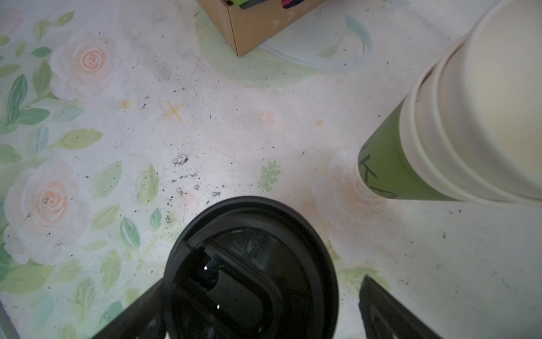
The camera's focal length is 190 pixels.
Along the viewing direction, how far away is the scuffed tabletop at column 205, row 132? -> 22.9 cm
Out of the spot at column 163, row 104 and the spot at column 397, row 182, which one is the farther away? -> The spot at column 163, row 104
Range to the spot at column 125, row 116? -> 23.8 cm
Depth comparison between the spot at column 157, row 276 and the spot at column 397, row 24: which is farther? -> The spot at column 397, row 24
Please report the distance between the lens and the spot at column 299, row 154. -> 21.9 cm
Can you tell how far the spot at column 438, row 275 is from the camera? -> 19.3 cm
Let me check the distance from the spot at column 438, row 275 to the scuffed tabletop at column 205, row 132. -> 29.1 cm
